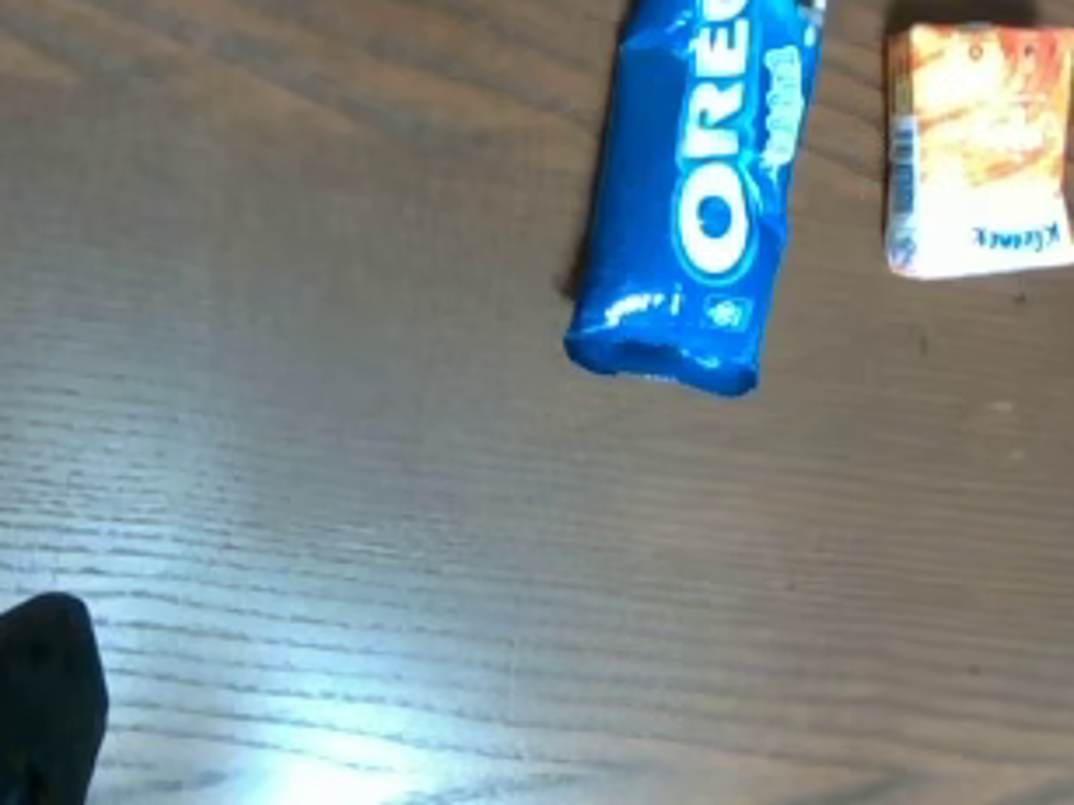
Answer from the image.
Would a 4 inches slot accommodate the orange packet widthwise? Reply YES or NO. YES
What distance is the barcode from the camera at? Measure in inches. 13.3
Guess the length of the orange packet. Measure in inches. 2.8
